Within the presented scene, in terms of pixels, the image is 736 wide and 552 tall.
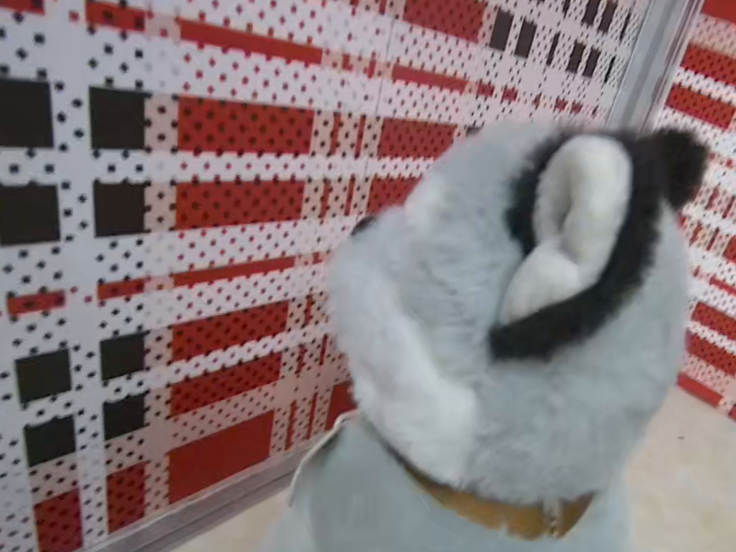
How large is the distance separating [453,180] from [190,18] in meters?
0.146

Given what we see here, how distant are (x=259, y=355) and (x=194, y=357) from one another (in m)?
0.041

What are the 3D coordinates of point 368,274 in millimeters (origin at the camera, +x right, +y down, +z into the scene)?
(2, 0, 156)

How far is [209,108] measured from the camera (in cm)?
25.8

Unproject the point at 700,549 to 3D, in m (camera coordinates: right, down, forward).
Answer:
(0.219, 0.169, 0.306)

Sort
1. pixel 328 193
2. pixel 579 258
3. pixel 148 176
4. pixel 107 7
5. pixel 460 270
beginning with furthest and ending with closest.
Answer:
pixel 328 193
pixel 148 176
pixel 107 7
pixel 460 270
pixel 579 258

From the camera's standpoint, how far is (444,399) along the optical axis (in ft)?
0.439

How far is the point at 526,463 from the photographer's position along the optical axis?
128 millimetres

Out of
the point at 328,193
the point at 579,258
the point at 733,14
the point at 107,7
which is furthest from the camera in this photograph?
the point at 733,14

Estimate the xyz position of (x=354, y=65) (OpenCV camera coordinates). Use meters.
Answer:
(-0.002, -0.097, 0.298)

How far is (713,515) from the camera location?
0.337 metres

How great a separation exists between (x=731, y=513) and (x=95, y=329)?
0.415m

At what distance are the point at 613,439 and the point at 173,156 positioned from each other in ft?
0.682

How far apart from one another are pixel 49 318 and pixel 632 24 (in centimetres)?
48.4

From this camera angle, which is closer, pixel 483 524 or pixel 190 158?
pixel 483 524

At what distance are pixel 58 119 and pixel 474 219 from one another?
0.533ft

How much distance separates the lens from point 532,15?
378mm

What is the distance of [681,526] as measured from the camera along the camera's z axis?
12.66 inches

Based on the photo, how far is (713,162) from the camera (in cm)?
48.7

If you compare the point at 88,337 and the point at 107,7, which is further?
the point at 88,337

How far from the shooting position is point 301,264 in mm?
331

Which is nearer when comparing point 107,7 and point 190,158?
point 107,7

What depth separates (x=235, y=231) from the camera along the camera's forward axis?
0.292 meters
